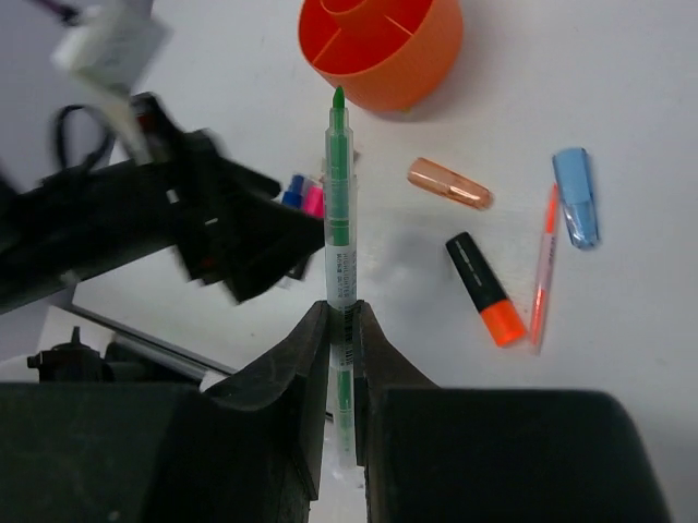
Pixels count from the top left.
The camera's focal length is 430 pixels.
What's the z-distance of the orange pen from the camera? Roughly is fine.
About 36cm.
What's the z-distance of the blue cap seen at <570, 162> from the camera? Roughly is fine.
About 35cm.
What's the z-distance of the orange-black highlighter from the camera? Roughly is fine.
About 36cm.
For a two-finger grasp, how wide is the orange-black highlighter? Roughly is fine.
About 3cm.
